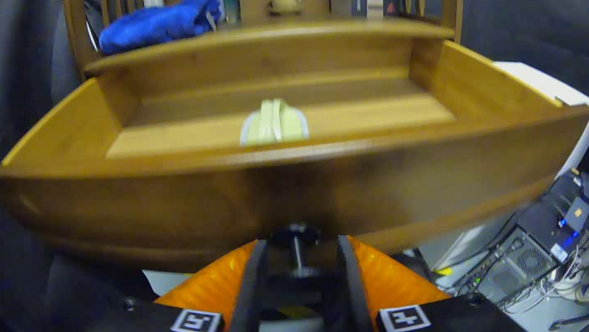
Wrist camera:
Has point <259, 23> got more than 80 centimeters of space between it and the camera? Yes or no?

No.

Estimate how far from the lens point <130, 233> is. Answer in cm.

Around 15.1 centimeters.

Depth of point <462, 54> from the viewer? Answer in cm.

That's 27.9 centimeters.

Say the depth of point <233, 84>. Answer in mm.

It's 446 millimeters away.

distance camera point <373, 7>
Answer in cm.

The depth is 42.2 centimeters.

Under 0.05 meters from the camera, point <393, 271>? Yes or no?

No.

